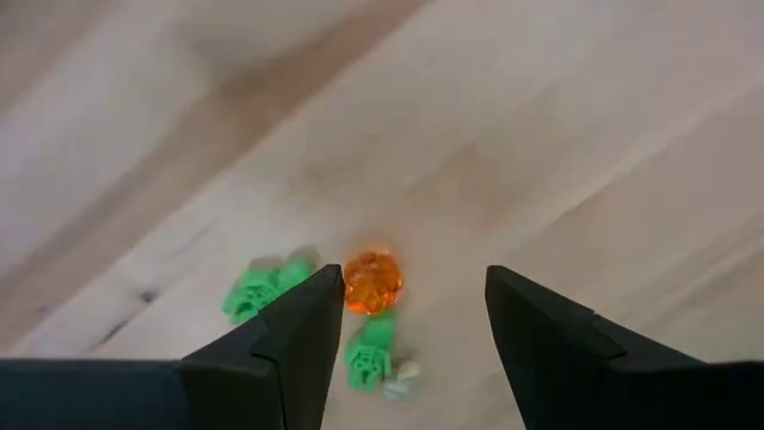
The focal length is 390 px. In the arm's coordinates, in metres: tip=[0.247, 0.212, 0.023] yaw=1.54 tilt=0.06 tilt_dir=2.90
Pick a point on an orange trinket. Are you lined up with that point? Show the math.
Orange trinket: pixel (373, 283)
Spot straight below the gripper: (411, 242)
Error right in the image ~ -0.015 m
Error up in the image ~ -0.013 m
Image right, in the arm's axes = (cos(yaw), sin(yaw)) = (cos(1.54), sin(1.54)) = (0.031, 1.000)
Image up, in the arm's axes = (-sin(yaw), cos(yaw)) = (-1.000, 0.031)
Move = error right * image right + error up * image up = -0.015 * (0.031, 1.000) + (-0.013) * (-1.000, 0.031) = (0.013, -0.015) m
Target = tip + move = (0.247, 0.212) + (0.013, -0.015) = (0.260, 0.197) m
Distance to move = sqrt(0.013**2 + (-0.015)**2) = 0.01985 m
Lined up (within 0.02 m)? 0.01985 < 0.02, so yes
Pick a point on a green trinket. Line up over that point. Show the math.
Green trinket: pixel (258, 290)
Spot straight below the gripper: (411, 242)
Error right in the image ~ -0.057 m
Error up in the image ~ -0.017 m
Image right, in the arm's axes = (cos(yaw), sin(yaw)) = (cos(1.54), sin(1.54)) = (0.031, 1.000)
Image up, in the arm's axes = (-sin(yaw), cos(yaw)) = (-1.000, 0.031)
Move = error right * image right + error up * image up = -0.057 * (0.031, 1.000) + (-0.017) * (-1.000, 0.031) = (0.015, -0.058) m
Target = tip + move = (0.247, 0.212) + (0.015, -0.058) = (0.262, 0.154) m
Distance to move = sqrt(0.015**2 + (-0.058)**2) = 0.060 m
Already lined up (within 0.02 m)? 0.060 >= 0.02, so no
